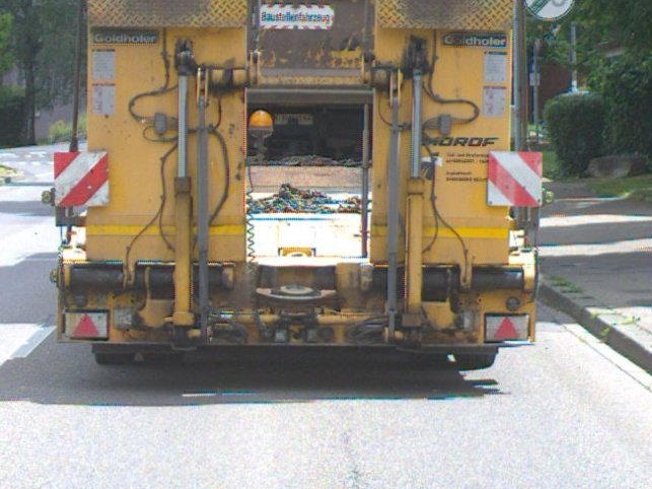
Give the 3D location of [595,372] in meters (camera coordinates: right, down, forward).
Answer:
(1.56, 0.74, 20.05)

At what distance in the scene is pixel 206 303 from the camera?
696 inches

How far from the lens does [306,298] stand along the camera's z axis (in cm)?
1810

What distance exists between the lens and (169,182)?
1778 centimetres

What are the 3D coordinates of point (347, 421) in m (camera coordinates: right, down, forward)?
(0.10, 0.86, 16.99)

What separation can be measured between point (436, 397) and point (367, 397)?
365 millimetres

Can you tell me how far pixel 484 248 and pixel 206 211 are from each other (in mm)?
1439

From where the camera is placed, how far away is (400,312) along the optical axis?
59.0 feet

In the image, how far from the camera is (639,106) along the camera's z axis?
60957 mm

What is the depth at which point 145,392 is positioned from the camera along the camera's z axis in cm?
1856

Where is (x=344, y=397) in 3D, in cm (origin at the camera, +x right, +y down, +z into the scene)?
(9, 79, 1828)

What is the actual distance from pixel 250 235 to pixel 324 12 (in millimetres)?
11156

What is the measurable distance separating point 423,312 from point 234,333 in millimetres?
973

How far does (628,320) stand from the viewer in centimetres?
2345

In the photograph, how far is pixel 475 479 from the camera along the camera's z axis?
1442 cm

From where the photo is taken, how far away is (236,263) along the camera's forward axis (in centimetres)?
1772
